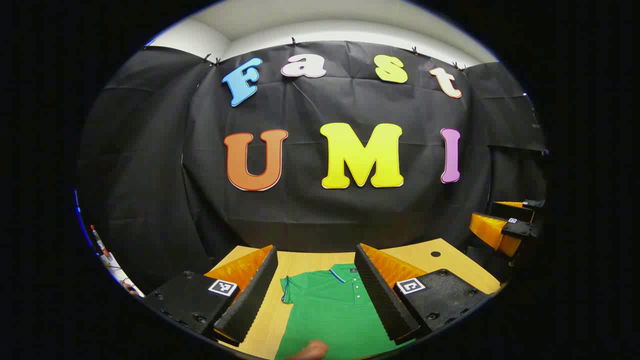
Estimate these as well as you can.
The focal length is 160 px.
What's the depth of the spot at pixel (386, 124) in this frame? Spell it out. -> Six hundred sixteen millimetres
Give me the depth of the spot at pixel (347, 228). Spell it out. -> Six hundred fifty-nine millimetres
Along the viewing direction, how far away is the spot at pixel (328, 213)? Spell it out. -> Six hundred fifty-nine millimetres
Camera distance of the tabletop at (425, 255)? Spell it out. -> Five hundred forty-two millimetres
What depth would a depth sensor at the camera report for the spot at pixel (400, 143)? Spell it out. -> Six hundred thirteen millimetres
